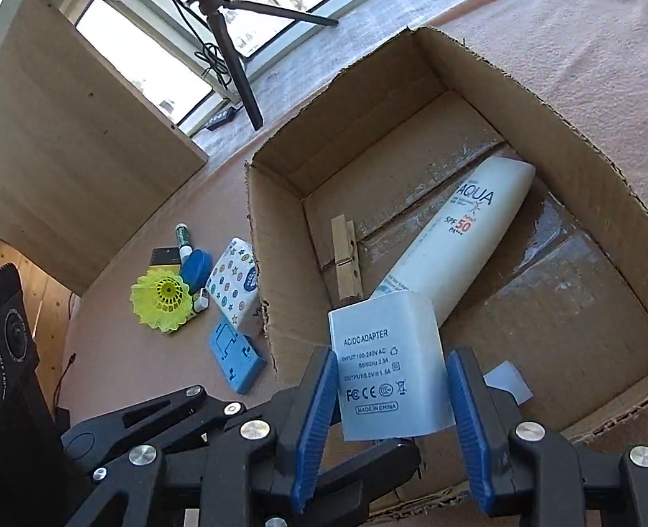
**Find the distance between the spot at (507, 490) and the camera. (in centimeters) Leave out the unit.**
5.9

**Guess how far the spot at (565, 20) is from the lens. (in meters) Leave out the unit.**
0.222

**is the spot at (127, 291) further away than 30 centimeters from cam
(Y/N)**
Y

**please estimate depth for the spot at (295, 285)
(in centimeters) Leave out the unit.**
24.1

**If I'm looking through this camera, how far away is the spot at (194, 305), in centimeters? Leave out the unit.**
37.0

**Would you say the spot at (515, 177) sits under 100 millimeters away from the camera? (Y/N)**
N

